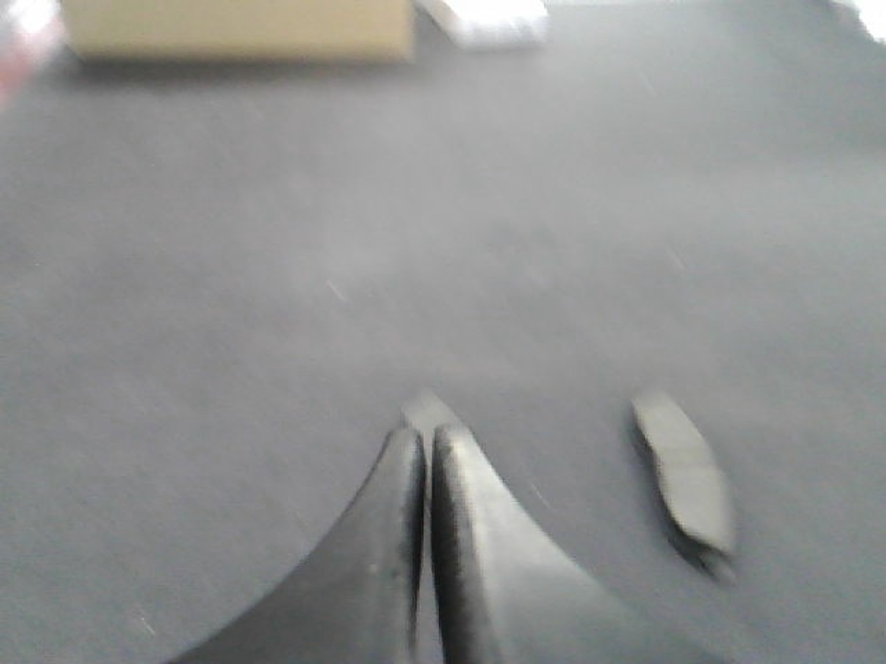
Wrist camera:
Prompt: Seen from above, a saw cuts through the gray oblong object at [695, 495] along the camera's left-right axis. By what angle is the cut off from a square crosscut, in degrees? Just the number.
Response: 5

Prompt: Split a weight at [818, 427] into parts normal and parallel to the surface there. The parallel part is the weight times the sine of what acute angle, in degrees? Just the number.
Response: 0

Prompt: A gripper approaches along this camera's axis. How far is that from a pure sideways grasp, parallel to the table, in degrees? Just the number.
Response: 39

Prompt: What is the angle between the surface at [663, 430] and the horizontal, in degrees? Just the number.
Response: 0

